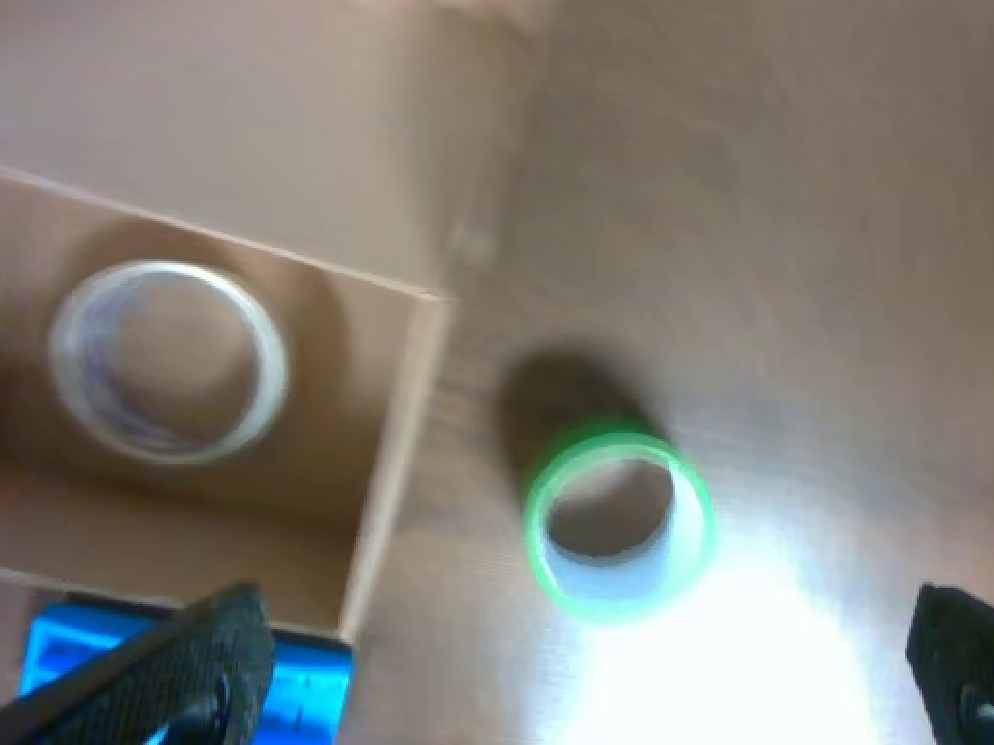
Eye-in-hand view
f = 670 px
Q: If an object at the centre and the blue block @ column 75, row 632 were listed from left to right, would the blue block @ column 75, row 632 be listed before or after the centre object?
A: before
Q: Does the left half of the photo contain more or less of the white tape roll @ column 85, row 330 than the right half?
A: more
